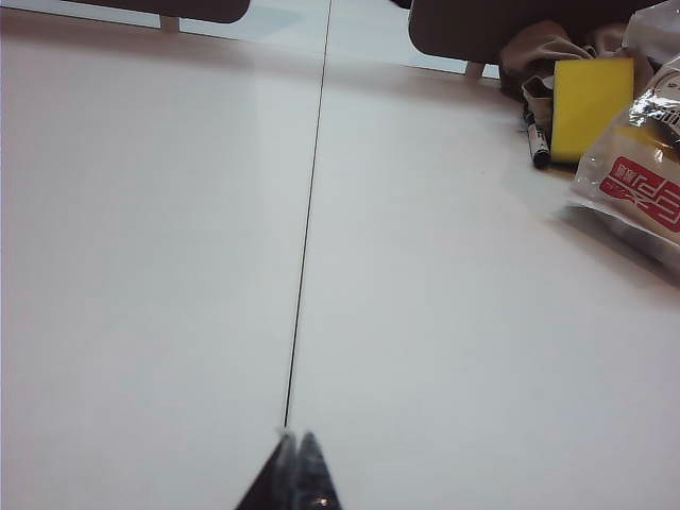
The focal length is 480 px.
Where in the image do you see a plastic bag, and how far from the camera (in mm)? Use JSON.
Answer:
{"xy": [638, 182], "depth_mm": 354}

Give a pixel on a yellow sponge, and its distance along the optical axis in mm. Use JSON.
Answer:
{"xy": [590, 104], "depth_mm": 463}

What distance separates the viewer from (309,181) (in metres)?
0.389

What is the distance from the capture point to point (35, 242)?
288mm

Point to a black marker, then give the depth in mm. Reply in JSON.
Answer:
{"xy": [539, 142], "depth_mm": 483}

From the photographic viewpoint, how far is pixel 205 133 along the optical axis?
0.426 meters

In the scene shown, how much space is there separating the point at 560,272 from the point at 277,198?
0.211 m

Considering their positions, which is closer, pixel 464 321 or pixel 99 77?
pixel 464 321

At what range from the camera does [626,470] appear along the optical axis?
0.746 ft

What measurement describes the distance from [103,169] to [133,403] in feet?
0.682

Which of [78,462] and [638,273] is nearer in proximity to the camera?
[78,462]

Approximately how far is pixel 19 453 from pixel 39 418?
1.6 centimetres

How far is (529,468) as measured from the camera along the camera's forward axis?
0.221m

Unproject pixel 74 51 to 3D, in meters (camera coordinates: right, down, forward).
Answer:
(-0.294, -0.219, 0.526)

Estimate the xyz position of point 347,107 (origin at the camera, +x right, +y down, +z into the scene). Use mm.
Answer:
(2, -156, 519)

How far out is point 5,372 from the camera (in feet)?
0.721

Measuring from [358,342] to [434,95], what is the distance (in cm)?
41.6

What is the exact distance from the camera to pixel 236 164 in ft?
1.287

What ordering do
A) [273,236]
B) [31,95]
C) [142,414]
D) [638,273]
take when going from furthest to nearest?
[31,95]
[638,273]
[273,236]
[142,414]

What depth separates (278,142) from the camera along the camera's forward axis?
432 mm
